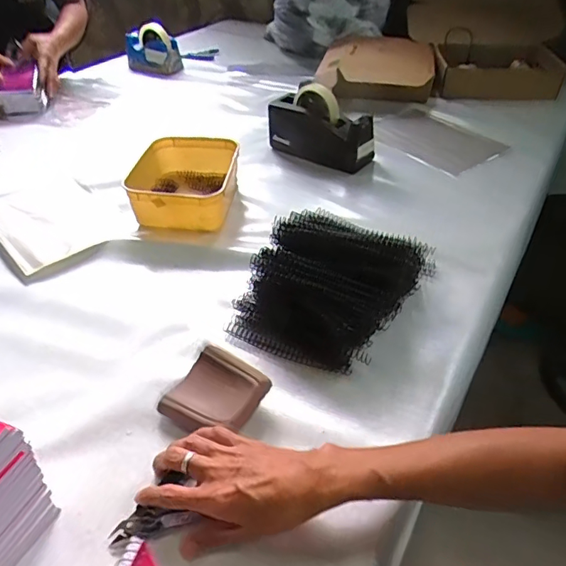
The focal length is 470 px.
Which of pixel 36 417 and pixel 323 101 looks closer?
pixel 36 417

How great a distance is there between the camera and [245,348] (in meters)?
0.550

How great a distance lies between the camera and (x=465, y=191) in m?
0.917

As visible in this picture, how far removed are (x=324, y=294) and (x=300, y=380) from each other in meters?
0.097

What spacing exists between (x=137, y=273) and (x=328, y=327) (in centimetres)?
30.4

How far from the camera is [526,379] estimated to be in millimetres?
1458

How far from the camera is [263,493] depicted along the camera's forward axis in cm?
35.6

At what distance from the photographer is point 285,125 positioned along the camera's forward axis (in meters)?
0.915

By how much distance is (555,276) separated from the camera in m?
1.330

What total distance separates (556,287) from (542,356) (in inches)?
9.53

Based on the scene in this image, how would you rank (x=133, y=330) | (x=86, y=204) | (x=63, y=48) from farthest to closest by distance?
(x=63, y=48), (x=86, y=204), (x=133, y=330)

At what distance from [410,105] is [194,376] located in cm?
92.4

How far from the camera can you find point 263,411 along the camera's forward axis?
0.475 metres

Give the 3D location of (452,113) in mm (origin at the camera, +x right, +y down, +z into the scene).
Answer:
(381, -381, 1062)

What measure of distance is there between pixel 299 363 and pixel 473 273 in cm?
30.9

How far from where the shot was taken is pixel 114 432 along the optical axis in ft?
1.534

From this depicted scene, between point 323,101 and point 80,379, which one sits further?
point 323,101

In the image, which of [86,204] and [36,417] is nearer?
[36,417]

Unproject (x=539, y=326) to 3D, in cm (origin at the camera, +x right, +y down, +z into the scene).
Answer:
(78.4, 13.3, 144.2)

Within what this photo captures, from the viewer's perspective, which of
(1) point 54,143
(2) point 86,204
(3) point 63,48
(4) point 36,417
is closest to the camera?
(4) point 36,417

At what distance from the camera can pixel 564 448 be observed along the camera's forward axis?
36.4cm

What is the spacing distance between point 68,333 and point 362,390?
0.363 metres

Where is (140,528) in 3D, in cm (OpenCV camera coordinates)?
(-11.8, 20.5, 39.2)
